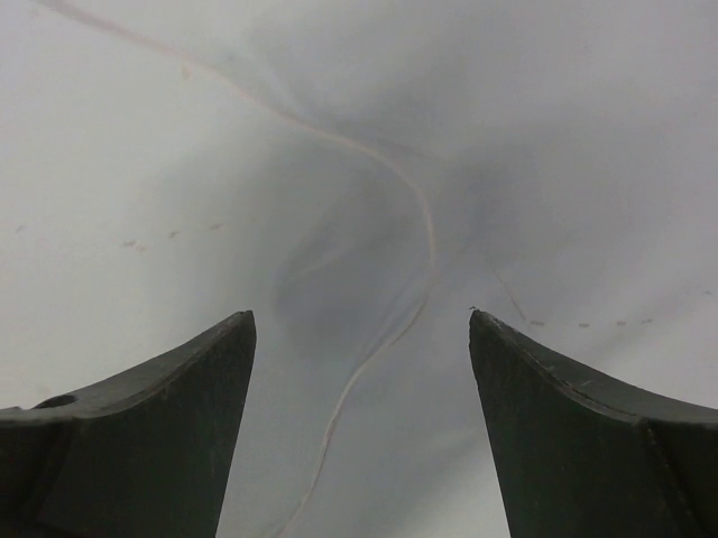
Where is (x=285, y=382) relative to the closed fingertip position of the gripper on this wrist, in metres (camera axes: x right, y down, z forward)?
(-0.029, 0.029, 0.023)

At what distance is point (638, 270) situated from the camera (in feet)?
0.61

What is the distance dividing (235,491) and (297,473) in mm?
25

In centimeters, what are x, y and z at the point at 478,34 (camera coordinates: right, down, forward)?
(4.7, -9.2, 17.5)

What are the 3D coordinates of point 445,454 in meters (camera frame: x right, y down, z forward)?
(0.035, 0.078, 0.180)

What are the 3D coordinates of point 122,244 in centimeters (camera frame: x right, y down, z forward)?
(-8.9, -0.7, 16.4)

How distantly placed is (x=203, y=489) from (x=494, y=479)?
12.8cm

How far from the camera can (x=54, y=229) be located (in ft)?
0.53

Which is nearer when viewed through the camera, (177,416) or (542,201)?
(177,416)

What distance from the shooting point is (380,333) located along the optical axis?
17.5cm

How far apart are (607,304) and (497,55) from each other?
0.370 feet

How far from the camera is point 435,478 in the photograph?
18.0cm

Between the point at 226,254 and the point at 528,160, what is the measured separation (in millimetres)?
126

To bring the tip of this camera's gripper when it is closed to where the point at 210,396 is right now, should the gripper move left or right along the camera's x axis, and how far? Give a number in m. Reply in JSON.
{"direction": "left", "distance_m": 0.036}

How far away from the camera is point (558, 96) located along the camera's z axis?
0.18 m

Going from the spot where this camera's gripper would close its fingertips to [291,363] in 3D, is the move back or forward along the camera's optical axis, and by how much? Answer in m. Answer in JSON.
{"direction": "forward", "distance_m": 0.023}

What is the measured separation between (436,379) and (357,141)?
0.10 meters

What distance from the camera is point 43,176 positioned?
161 millimetres

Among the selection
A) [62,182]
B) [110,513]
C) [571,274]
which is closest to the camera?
[110,513]

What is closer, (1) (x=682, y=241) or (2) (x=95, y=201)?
(2) (x=95, y=201)

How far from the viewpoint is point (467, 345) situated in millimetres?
179

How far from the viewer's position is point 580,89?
18.0 centimetres

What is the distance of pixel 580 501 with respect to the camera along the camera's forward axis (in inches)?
2.87

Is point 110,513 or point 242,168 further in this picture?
point 242,168

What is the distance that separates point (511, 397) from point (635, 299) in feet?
0.38

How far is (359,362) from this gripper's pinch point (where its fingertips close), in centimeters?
3.3

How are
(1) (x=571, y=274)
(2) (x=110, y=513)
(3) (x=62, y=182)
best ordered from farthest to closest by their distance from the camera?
1. (1) (x=571, y=274)
2. (3) (x=62, y=182)
3. (2) (x=110, y=513)
